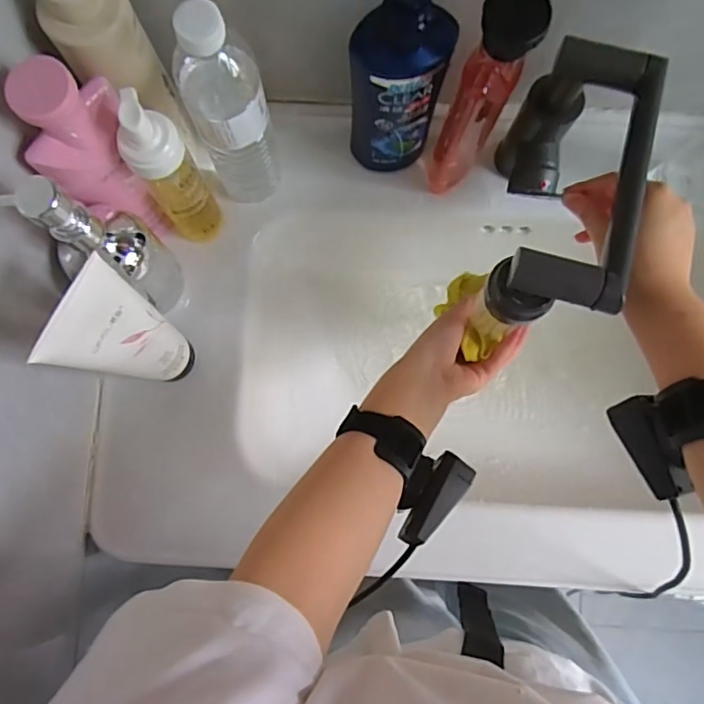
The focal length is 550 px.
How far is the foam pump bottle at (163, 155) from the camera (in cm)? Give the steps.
Endpoints: (120, 91), (215, 236)
Real size ≈ 14.9 cm
Apparent size = √((215 - 120)² + (236 - 91)²) = 173 px
Depth = focal length · real size / apparent size = 550 · 14.9 / 173 = 47.4 cm
